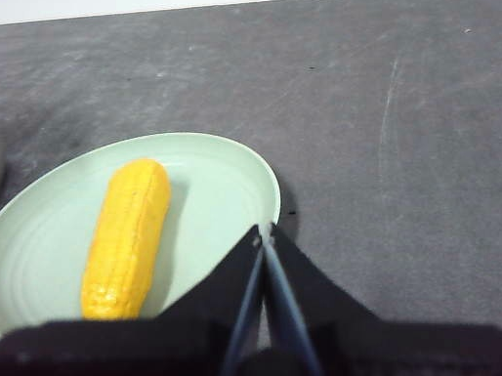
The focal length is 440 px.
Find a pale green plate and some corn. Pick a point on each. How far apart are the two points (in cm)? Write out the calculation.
Pale green plate: pixel (27, 261), depth ~ 29.6 cm
Corn: pixel (125, 243), depth ~ 25.3 cm
Difference across the image ~ 8.1 cm
Depth difference = 29.6 - 25.3 = 4.3 cm
Total distance = sqrt(difference across the image**2 + depth difference**2) = sqrt(8.1**2 + 4.3**2) = 9.2 cm
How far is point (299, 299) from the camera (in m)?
0.086
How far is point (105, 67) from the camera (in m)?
0.589
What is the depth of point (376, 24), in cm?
59.2
